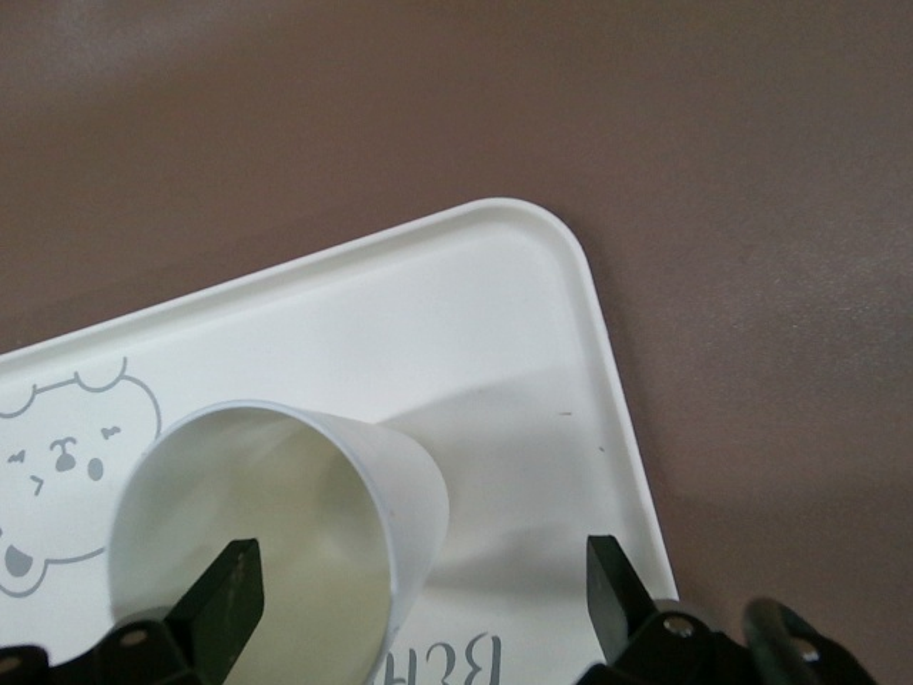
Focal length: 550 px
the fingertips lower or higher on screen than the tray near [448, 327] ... Lower.
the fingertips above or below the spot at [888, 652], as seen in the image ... Above.
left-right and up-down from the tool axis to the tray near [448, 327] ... Right: 0.7 cm; up: 6.1 cm.
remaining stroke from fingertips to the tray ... 4.8 cm.
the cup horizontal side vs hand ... Left.
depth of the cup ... 20.2 cm.
